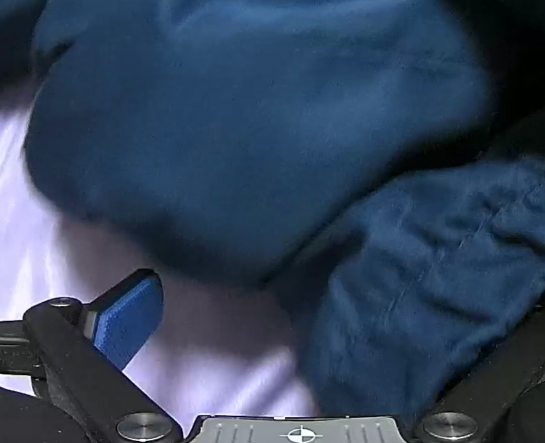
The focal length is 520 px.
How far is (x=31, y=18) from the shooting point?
244mm

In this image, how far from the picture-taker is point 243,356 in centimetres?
18.1

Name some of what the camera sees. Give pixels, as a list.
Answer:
- large navy padded jacket (263,66)

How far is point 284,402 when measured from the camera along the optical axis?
169mm

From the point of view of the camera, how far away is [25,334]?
94 millimetres

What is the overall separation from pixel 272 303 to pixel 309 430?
120 mm

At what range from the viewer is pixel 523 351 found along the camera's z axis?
84mm

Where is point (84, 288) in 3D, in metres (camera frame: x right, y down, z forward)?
(-0.080, 0.030, 0.215)

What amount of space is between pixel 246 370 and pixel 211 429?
0.367 feet

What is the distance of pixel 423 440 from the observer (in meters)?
0.07

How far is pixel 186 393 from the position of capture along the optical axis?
178 mm

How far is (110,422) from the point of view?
68mm

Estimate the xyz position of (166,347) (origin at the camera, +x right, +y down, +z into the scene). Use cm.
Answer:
(-3.9, 4.7, 18.9)
